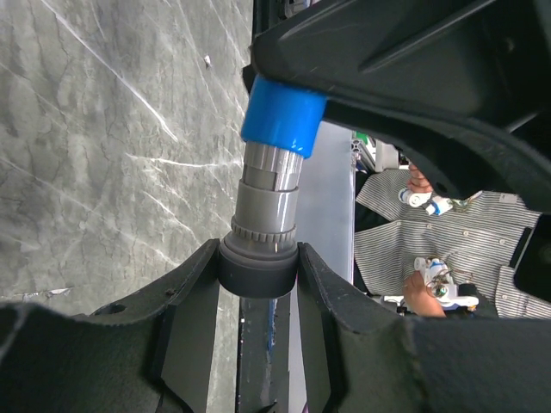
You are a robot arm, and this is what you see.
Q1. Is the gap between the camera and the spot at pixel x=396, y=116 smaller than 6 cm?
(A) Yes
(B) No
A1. (B) No

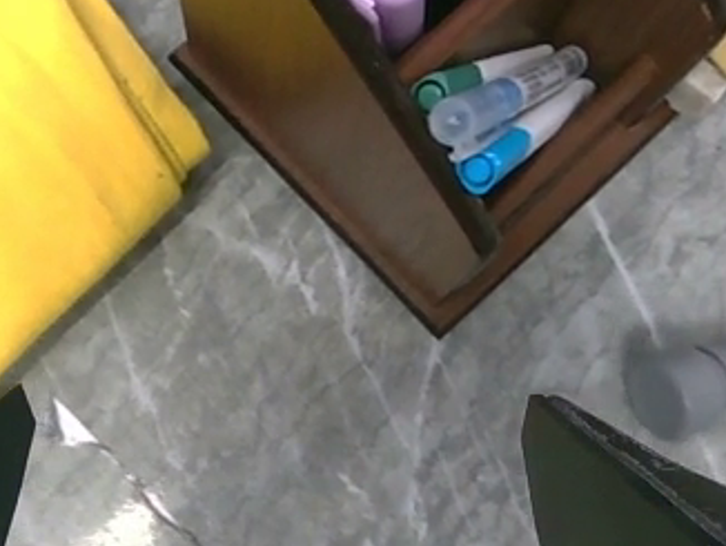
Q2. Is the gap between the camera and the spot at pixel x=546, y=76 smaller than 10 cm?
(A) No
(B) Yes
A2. (A) No

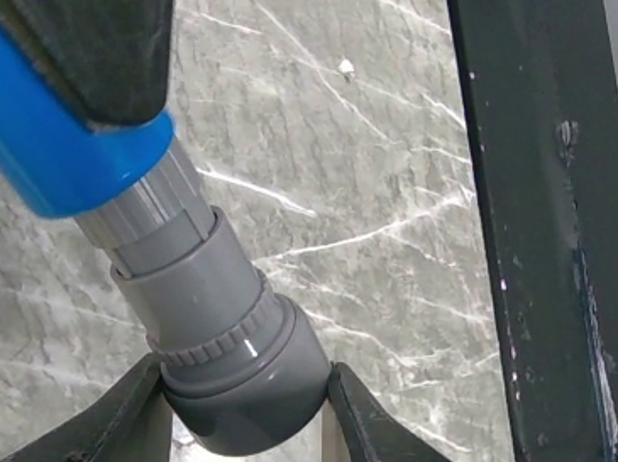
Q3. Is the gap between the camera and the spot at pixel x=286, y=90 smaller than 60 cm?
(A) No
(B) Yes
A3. (B) Yes

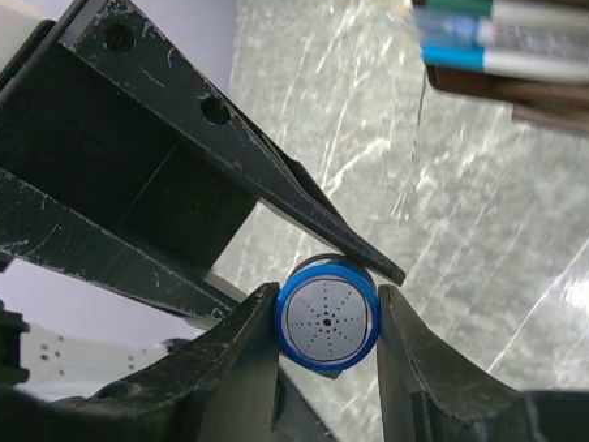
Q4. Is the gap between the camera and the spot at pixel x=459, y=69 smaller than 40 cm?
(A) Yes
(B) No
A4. (A) Yes

